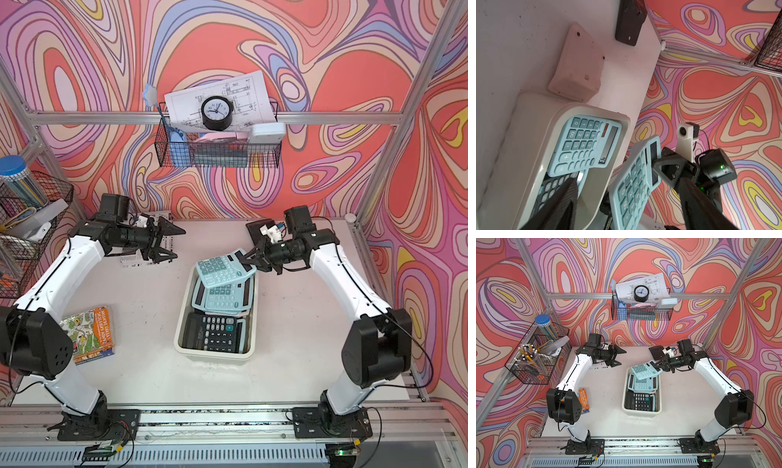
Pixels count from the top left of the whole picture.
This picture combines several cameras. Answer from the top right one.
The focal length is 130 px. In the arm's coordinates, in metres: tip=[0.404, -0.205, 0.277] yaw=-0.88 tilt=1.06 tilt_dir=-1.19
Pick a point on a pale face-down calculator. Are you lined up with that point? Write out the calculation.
Pale face-down calculator: pixel (578, 64)
Where the gripper would land if it went straight down: (486, 86)
Error right in the image ≈ 0.146 m
Error up in the image ≈ -0.015 m (measured in the arm's xy plane; from this camera angle, the point appears above the landing spot)
Image right, in the arm's axes = (cos(yaw), sin(yaw)) = (cos(-0.88), sin(-0.88)) = (0.637, -0.771)
Image up, in the arm's axes = (-sin(yaw), cos(yaw)) = (0.771, 0.637)
Move = error right · image right + error up · image up = 0.146 · (0.637, -0.771) + (-0.015) · (0.771, 0.637) = (0.081, -0.122) m
Goal = tip + move = (0.404, -0.205) + (0.081, -0.122) = (0.485, -0.327) m
Distance to move = √(0.081² + (-0.122)²) = 0.146 m
Lined up (within 0.02 m)? 0.146 ≥ 0.02, so no
